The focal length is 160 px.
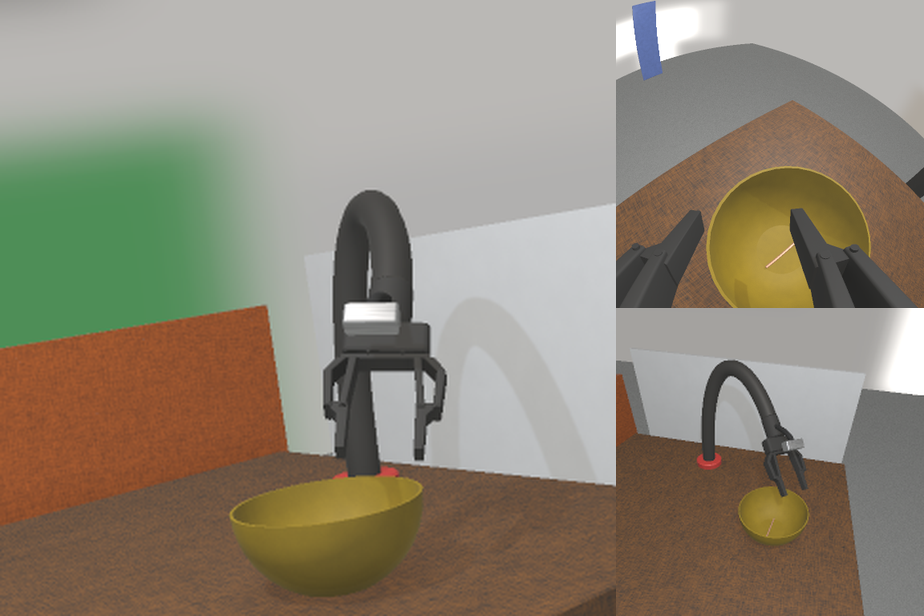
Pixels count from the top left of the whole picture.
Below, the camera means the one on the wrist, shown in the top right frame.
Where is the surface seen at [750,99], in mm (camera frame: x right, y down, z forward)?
(-249, -747, 2030)

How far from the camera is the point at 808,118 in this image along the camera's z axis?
41.7 cm

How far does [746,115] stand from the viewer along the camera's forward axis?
5.788 feet

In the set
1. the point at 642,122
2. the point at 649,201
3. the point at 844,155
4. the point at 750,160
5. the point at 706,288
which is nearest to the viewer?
the point at 706,288

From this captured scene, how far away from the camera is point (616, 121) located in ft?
4.414

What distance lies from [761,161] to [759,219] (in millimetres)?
115

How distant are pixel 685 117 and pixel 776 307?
6.110ft

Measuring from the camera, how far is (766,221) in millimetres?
213

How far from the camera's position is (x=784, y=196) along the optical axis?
0.219 m

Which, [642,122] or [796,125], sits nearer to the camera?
[796,125]

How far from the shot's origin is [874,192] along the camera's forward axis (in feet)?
0.951

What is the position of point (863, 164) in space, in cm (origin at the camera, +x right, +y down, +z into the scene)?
(23.2, 2.4, 34.2)

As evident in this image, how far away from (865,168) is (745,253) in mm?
319

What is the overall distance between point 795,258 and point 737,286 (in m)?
0.094

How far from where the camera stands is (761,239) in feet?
0.648

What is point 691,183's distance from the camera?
0.771 ft

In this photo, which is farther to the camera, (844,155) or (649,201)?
(844,155)

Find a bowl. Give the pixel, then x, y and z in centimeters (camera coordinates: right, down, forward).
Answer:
(766,235), at (-0.4, 11.6, 20.2)
